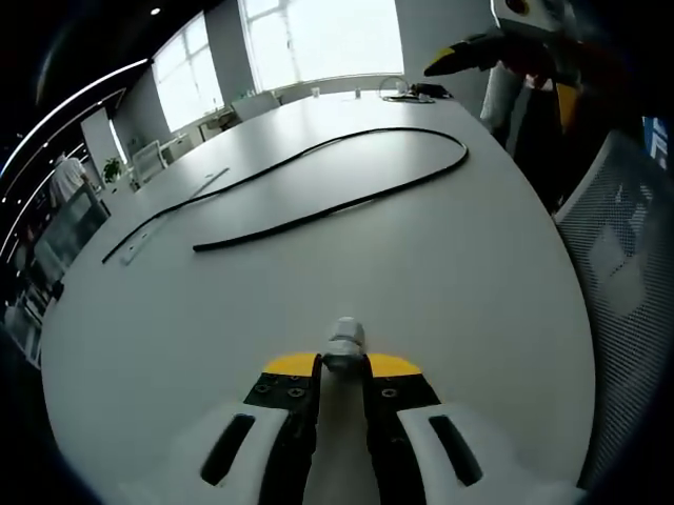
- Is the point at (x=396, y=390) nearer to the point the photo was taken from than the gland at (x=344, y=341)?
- yes
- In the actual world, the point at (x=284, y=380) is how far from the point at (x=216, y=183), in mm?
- 408 millimetres
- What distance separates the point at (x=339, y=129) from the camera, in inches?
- 19.4 inches
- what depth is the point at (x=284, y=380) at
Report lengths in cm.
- 7.9 centimetres
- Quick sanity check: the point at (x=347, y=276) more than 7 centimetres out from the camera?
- yes
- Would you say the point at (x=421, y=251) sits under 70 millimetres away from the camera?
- no
